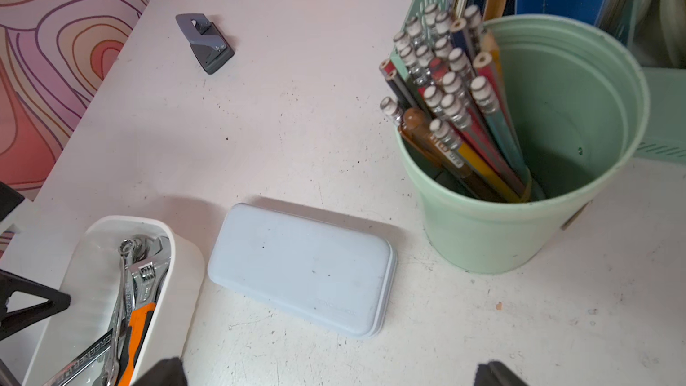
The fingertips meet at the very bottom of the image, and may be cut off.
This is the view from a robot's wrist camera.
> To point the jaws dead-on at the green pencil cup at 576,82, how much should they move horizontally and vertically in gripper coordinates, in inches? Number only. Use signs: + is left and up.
[-5.1, 2.8]
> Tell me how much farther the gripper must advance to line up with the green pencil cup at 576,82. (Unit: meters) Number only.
0.117
